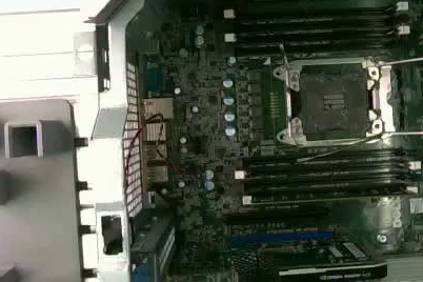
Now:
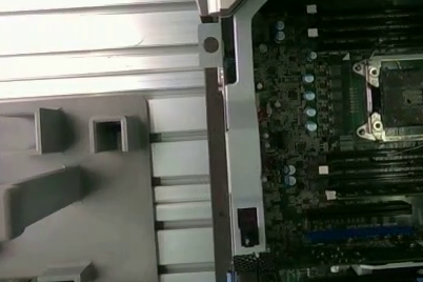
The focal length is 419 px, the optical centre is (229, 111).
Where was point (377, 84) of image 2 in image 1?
[297, 89]
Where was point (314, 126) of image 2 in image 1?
[232, 131]
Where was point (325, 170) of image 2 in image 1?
[241, 175]
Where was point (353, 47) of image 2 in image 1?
[274, 52]
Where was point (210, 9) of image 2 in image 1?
[83, 17]
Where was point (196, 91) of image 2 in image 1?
hidden
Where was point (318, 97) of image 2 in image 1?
[238, 101]
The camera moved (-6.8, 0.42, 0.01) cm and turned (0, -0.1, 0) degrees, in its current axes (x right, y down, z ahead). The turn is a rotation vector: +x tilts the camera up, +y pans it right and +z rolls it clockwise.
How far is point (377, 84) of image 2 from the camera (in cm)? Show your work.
Same point in image 1: (297, 89)
Lens distortion: small
With the camera's turn undone = (297, 89) rotated by (0, 0.1, 0) degrees = (298, 89)
Parallax in x = 298 - 377 = -79 px
Pixels from centre = 298 - 229 = 69 px
Depth = (focal length × move right - pixels from centre × move ahead) / parallax = (419 × (-6.8) - 69 × 0.01) / (-79) = (-2849.2 - 0.69) / (-79) = -2849.89 / (-79) = 36.1 cm
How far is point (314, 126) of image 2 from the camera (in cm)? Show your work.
Same point in image 1: (232, 131)
Lens distortion: small
With the camera's turn undone = (232, 131) rotated by (0, 0.1, 0) degrees = (233, 131)
Parallax in x = 233 - 314 = -81 px
Pixels from centre = 233 - 229 = 4 px
Depth = (focal length × move right - pixels from centre × move ahead) / parallax = (419 × (-6.8) - 4 × 0.01) / (-81) = (-2849.2 - 0.04) / (-81) = -2849.24 / (-81) = 35.2 cm
